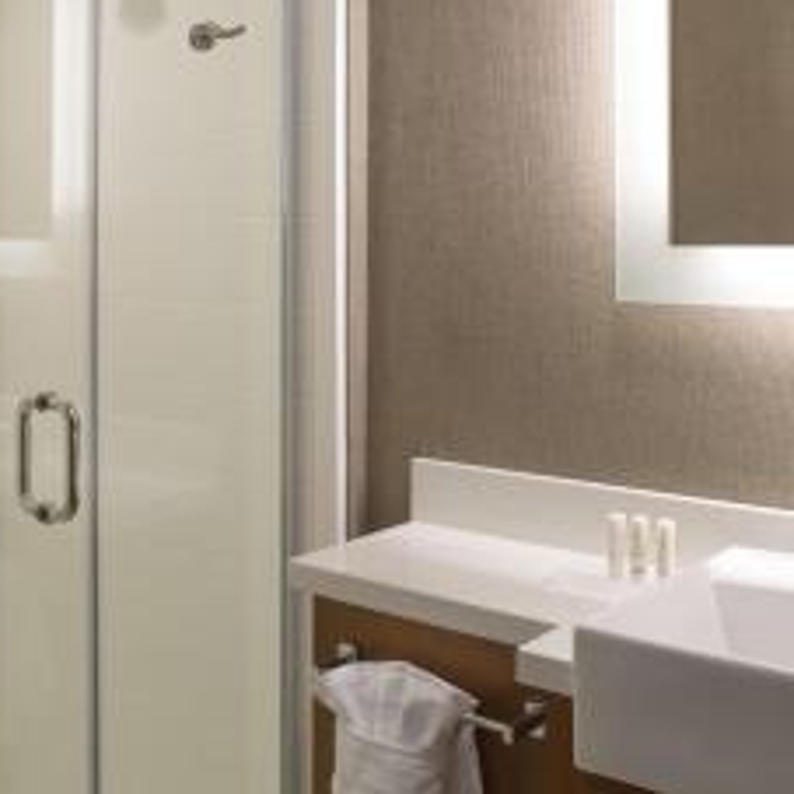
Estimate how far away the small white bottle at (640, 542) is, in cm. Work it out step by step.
Edge pixels: (641, 514), (643, 577)
True span ≈ 8.7 cm
Span in pixels = √((643 - 641)² + (577 - 514)²) = 63 px
Focal length ≈ 1270 px
Distance from the camera = focal length · true span / span in pixels = 1270 · 8.7 / 63 = 175.4 cm
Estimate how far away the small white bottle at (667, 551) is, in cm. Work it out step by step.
Edge pixels: (667, 518), (668, 576)
True span ≈ 8.1 cm
Span in pixels = √((668 - 667)² + (576 - 518)²) = 58 px
Distance from the camera = focal length · true span / span in pixels = 1270 · 8.1 / 58 = 177.4 cm
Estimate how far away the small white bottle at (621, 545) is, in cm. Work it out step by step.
Edge pixels: (620, 512), (620, 578)
True span ≈ 9.1 cm
Span in pixels = 578 - 512 = 66 px
Distance from the camera = focal length · true span / span in pixels = 1270 · 9.1 / 66 = 175.1 cm
